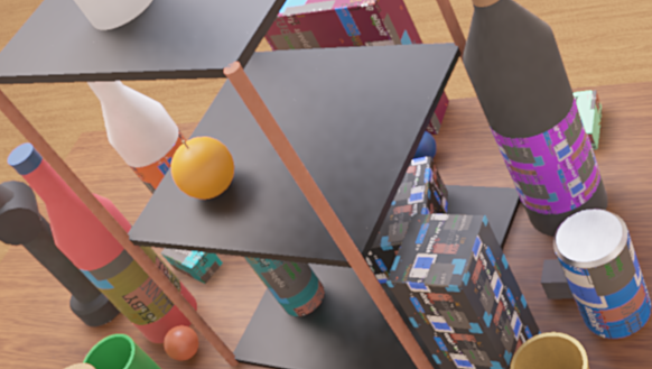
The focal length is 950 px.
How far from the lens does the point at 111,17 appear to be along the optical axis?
747 millimetres

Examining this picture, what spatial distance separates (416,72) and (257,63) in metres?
0.21

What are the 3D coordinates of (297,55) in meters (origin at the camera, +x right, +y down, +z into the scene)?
(-0.031, -0.140, 1.026)

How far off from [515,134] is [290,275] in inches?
11.48

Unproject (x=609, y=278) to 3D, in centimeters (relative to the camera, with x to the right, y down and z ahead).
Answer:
(25.1, 8.3, 83.0)

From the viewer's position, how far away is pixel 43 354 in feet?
4.04

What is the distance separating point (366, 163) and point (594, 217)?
21.1 centimetres

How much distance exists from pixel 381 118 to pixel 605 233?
231 millimetres

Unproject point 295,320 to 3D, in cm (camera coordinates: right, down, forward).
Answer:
(-3.5, 15.4, 107.4)

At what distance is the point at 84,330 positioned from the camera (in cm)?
123.1

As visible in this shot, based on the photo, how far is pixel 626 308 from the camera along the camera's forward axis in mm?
862

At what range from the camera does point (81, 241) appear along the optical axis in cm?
103.0

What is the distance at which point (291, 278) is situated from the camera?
102.9 cm

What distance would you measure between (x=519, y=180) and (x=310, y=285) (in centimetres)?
26.0

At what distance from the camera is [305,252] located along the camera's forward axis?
816 mm

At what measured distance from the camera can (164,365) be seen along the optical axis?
112.8 centimetres

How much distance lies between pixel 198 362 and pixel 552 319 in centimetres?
41.7

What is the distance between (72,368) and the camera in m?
0.97
